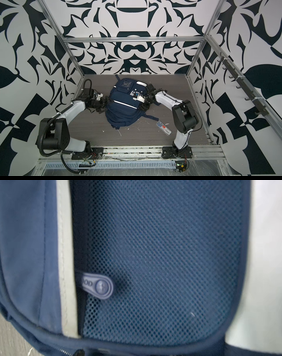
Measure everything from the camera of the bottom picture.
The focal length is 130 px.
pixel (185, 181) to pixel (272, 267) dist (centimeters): 6.3
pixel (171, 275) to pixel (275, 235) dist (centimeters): 5.7
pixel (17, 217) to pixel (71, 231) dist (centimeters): 3.9
